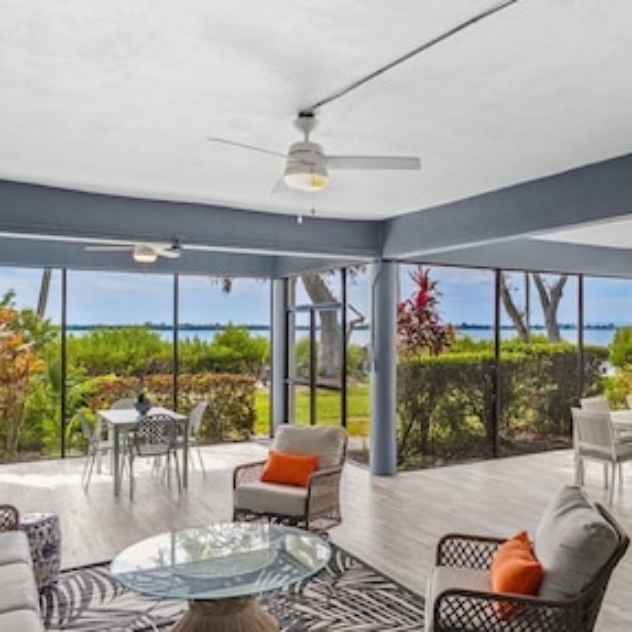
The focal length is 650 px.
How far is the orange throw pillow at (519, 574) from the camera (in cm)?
255.3
